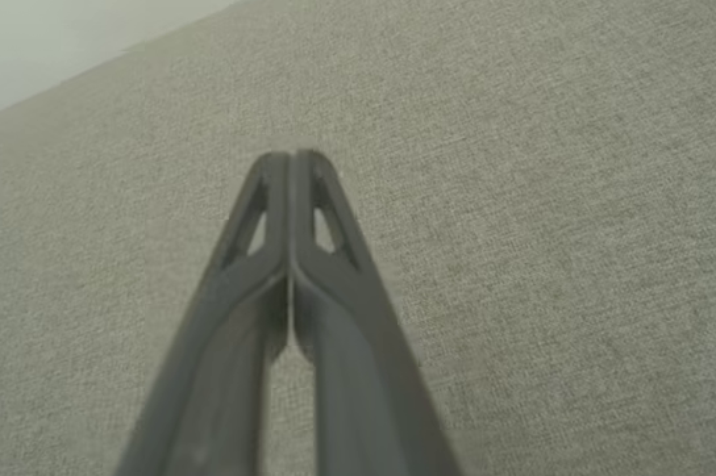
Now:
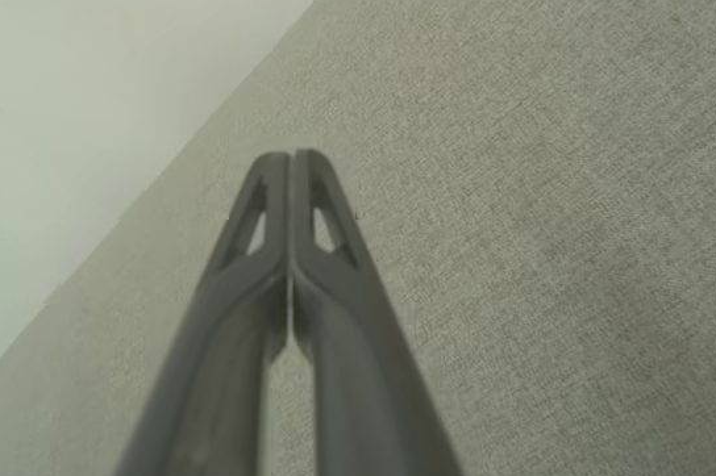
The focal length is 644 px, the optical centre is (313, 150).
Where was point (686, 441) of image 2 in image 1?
[525, 456]
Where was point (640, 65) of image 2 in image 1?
[579, 143]
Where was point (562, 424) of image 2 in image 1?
hidden
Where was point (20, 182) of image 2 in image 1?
out of view
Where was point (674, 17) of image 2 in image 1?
[619, 115]
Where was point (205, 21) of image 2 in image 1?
out of view
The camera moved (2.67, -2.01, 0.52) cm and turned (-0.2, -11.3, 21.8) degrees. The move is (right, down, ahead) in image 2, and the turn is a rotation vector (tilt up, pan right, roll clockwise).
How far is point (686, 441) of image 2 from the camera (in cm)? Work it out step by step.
Match in image 1: (525, 456)
Lens distortion: too large to triangulate
Estimated depth ~ 14.9 cm
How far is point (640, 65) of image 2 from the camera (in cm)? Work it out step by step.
Match in image 1: (579, 143)
Lens distortion: small
Corrected for the turn = (579, 143) rotated by (0.2, 11.3, -21.8) degrees = (714, 5)
Shift in x = 714 - 640 = 74 px
Pixels from centre = 714 - 313 = 401 px
Depth = (focal length * move right - pixels from centre * move ahead) / shift = (644 * 2.67 - 401 * 0.52) / 74 = (1719.48 - 208.52) / 74 = 1510.96 / 74 = 20.4 cm
